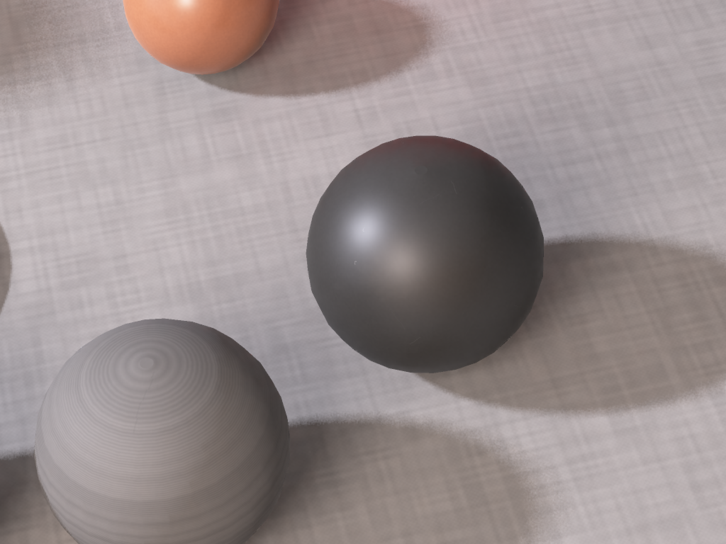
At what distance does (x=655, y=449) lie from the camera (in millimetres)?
520

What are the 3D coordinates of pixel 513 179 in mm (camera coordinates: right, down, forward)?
(35, -22, 519)

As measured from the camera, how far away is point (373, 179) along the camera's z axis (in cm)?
50.8

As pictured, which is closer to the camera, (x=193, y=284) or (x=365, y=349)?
(x=365, y=349)

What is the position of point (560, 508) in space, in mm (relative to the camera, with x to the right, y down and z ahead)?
(46, 55, 510)

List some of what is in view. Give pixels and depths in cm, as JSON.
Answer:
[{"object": "ball", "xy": [162, 438], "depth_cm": 46.4}]

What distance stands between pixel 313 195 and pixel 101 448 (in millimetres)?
137

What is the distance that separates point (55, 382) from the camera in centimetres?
48.4

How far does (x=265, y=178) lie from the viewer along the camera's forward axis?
588 millimetres

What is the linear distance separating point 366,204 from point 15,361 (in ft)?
0.343

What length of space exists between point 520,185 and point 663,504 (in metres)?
0.081

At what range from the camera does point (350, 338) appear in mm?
518

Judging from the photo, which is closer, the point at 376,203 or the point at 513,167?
the point at 376,203

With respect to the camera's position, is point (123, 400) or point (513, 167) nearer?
point (123, 400)

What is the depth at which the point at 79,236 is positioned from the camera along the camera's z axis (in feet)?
1.894

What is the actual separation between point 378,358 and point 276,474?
0.161 ft

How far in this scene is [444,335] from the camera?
50.6 cm

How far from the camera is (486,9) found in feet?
2.066
